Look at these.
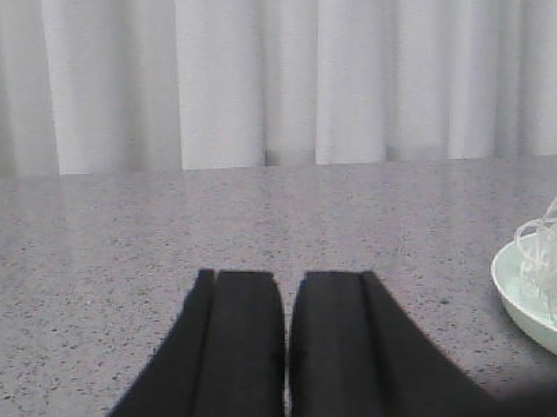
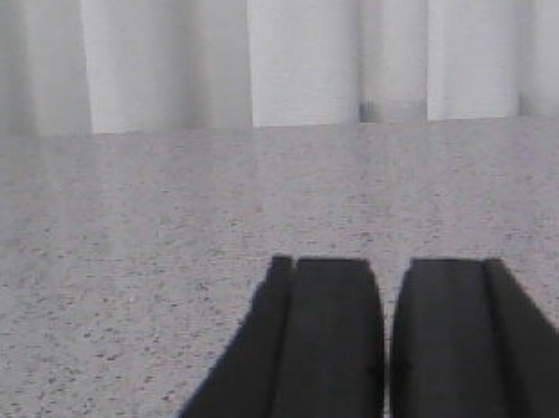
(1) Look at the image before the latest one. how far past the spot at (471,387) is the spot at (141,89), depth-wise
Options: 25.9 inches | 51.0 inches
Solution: 25.9 inches
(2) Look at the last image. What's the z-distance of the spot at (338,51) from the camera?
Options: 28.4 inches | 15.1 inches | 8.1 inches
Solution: 28.4 inches
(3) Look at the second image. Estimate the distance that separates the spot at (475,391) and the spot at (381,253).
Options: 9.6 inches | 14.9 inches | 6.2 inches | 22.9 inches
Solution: 14.9 inches
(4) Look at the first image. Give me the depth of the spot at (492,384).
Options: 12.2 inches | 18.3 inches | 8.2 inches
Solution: 12.2 inches
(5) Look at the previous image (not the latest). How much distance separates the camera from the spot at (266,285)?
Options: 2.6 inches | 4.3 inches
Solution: 4.3 inches
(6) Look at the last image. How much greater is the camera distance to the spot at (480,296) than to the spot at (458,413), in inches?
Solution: 0.8 inches
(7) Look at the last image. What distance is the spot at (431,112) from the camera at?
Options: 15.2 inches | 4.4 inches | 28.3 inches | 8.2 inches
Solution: 28.3 inches
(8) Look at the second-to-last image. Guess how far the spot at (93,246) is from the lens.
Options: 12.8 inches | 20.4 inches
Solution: 20.4 inches
